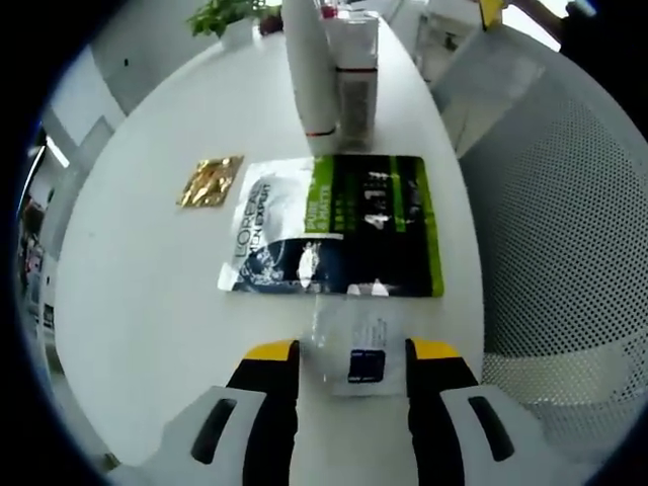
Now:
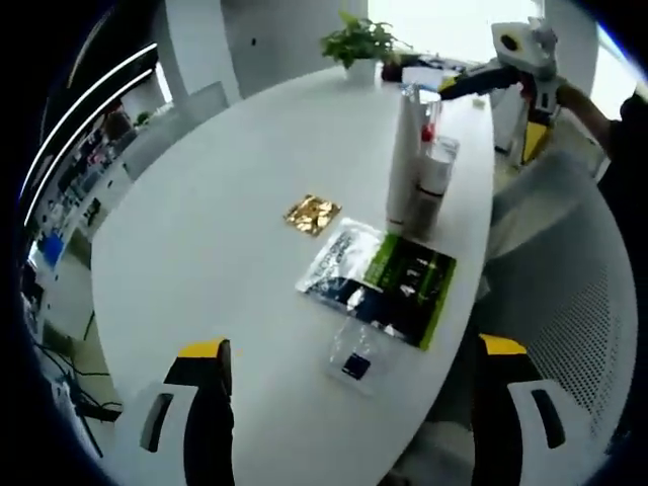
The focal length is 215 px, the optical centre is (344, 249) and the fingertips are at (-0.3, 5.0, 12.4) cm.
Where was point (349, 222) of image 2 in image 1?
[259, 166]
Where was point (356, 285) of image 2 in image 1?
[300, 243]
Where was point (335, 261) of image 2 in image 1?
[256, 225]
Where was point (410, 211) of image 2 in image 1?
[336, 107]
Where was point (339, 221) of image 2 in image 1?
[246, 172]
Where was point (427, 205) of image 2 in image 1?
[358, 86]
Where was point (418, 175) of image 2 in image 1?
[333, 59]
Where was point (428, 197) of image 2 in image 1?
[356, 77]
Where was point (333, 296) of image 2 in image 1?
[274, 275]
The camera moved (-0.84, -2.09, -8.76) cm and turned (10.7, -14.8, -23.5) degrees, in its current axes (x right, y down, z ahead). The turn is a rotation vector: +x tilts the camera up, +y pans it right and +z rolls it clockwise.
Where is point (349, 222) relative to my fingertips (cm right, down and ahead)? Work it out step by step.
Match in image 1: (259, 166)
Lens distortion: too large to triangulate
Estimated depth ≈ 29.0 cm
Right of the camera = (x − centre x) × depth / focal length = (349 − 344) × 29.0 / 215 = 0.7 cm
Down from the camera = (y − centre y) × depth / focal length = (222 − 249) × 29.0 / 215 = -3.6 cm
From the fingertips = (right, down, depth) − fingertips = (0.7, -3.6, 29.0) − (-0.3, 5.0, 12.4) = (1.0, -8.6, 16.6) cm
Is that point where the fingertips would close? no
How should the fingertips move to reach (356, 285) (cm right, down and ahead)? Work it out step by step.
Match in image 1: (300, 243)
Lens distortion: small
Corrected for the turn = (300, 243) rotated by (-10.7, 14.8, 23.5) degrees = (352, 277)
Disparity in y = 277 − 285 = -8 px, too small to triangulate
Estimated depth ≈ 23.5 cm
Right of the camera = (x − centre x) × depth / focal length = (356 − 344) × 23.5 / 215 = 1.3 cm
Down from the camera = (y − centre y) × depth / focal length = (285 − 249) × 23.5 / 215 = 3.9 cm
From the fingertips = (right, down, depth) − fingertips = (1.3, 3.9, 23.5) − (-0.3, 5.0, 12.4) = (1.6, -1.1, 11.1) cm
Is that point where the fingertips would close? no
